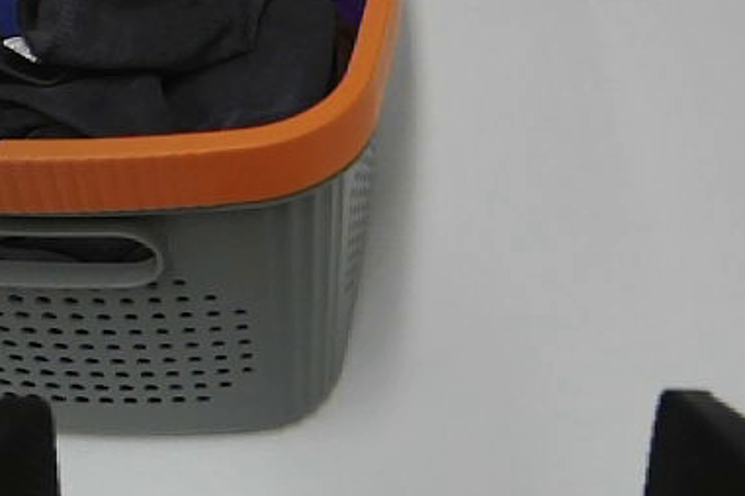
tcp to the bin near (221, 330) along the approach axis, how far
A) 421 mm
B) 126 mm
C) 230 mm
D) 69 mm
C
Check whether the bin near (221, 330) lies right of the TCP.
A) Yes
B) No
B
